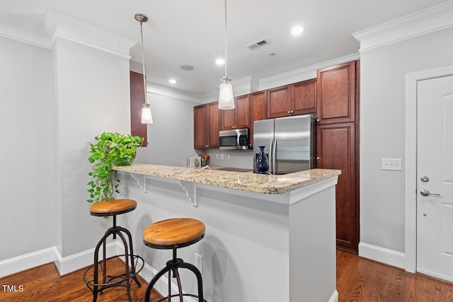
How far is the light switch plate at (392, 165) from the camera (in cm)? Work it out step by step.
Endpoints: (381, 164), (401, 164)
True size ≈ 23.2 cm
Apparent size = 401 - 381 = 20 px
Focal length ≈ 210 px
Distance from the camera = focal length · true size / apparent size = 210 · 23.2 / 20 = 243.6 cm
